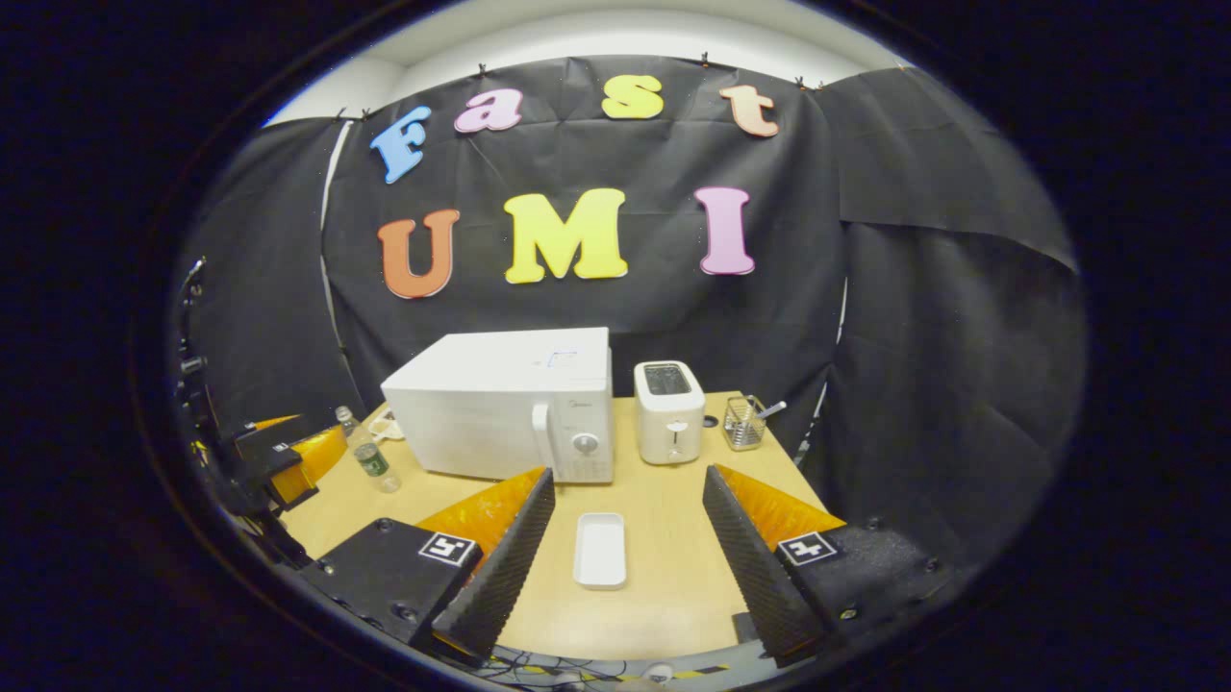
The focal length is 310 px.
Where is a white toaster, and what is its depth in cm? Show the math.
Pixel: (668, 411)
Endpoints: (638, 414), (704, 410)
Span in the image = √((704 − 638)² + (414 − 410)²) = 66 px
Physical span ≈ 13.1 cm
Depth = focal length × physical span / span in the image = 310 × 13.1 / 66 = 61.5 cm
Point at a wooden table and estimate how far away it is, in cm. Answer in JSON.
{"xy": [664, 509], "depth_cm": 49.4}
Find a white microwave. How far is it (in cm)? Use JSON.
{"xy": [510, 404], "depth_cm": 47.0}
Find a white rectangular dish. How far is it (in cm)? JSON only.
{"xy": [600, 550], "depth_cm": 39.6}
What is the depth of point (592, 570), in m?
0.353
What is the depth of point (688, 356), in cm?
97.8
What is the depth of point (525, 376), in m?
0.497
